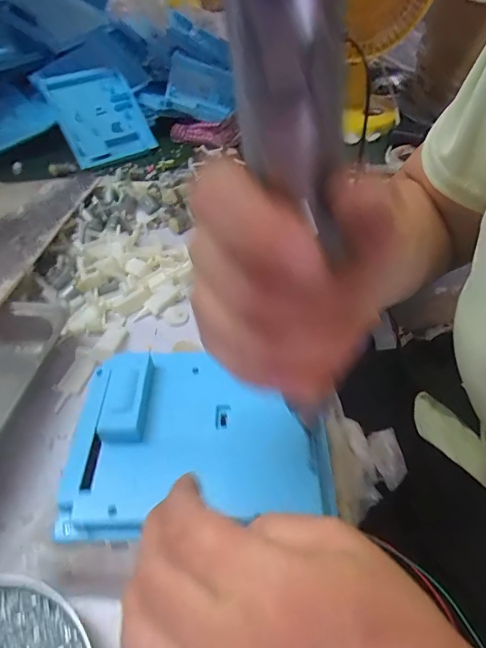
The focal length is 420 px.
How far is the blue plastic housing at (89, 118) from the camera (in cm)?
68.3
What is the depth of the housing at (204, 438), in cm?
26.8
